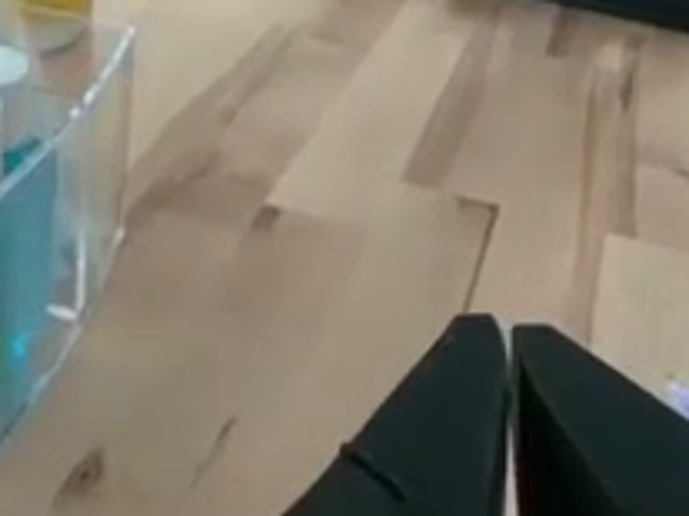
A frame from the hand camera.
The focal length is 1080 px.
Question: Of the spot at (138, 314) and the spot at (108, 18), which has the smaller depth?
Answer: spot at (138, 314)

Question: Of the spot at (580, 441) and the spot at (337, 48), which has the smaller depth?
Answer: spot at (580, 441)

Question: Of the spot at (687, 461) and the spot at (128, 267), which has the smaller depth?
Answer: spot at (687, 461)

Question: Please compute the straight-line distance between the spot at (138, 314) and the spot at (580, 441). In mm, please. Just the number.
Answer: 288

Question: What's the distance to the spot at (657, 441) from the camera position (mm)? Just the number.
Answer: 78

